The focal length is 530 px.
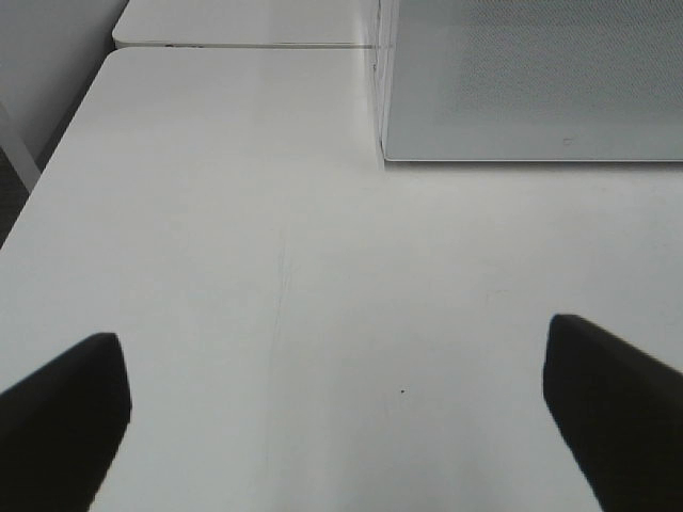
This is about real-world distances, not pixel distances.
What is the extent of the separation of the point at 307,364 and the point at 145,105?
38.7 cm

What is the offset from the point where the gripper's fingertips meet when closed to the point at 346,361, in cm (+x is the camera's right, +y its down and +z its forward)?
(0.5, 6.4, 27.3)

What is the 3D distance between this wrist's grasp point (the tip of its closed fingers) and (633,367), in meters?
0.06

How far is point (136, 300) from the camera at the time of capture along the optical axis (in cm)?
43.1

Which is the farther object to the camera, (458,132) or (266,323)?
(458,132)

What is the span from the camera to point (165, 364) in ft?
1.29

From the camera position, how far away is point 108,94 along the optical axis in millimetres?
628

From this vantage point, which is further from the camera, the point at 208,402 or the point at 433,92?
the point at 433,92

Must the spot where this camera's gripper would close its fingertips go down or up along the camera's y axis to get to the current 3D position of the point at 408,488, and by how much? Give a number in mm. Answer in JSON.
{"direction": "down", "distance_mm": 129}

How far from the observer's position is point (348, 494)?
332 mm

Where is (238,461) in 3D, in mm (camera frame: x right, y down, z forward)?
(-66, 149, 345)

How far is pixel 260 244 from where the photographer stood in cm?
47.1

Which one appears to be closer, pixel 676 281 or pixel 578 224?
pixel 676 281

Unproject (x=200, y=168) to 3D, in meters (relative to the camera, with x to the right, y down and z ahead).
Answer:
(-0.143, -0.066, 0.540)

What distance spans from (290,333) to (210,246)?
0.385 feet

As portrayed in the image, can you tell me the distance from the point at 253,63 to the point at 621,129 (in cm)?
43.0

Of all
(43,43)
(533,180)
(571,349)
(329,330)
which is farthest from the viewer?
(43,43)

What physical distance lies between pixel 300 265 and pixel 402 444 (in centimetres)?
17.0

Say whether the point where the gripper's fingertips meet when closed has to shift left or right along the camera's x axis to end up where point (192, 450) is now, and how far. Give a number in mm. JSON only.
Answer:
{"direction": "left", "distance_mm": 97}

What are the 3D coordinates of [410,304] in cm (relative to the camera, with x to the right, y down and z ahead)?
(5.7, 5.8, 42.7)

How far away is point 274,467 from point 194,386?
3.29 inches

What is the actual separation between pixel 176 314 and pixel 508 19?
350mm

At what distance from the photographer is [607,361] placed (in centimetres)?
9.7

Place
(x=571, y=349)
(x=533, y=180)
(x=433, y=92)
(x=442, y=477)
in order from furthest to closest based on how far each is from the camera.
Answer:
(x=533, y=180) > (x=433, y=92) > (x=442, y=477) > (x=571, y=349)

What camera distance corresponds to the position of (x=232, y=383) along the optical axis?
15.05 inches

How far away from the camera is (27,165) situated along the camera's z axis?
59.3cm

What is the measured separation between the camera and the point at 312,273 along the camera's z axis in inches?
17.66
